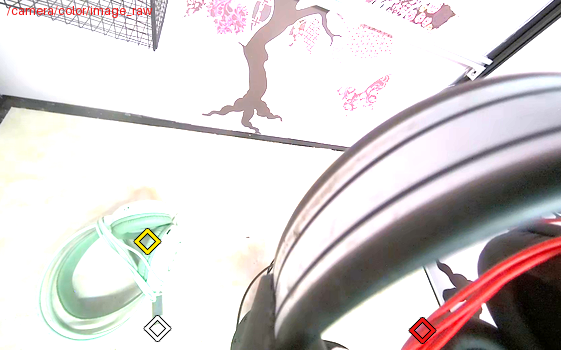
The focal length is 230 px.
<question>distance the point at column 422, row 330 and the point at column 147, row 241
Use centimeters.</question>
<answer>About 43.3cm.</answer>
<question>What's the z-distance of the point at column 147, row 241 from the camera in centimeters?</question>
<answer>It's 42.2cm away.</answer>
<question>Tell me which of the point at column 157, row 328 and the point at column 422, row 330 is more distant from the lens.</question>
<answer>The point at column 157, row 328, it's more distant.</answer>
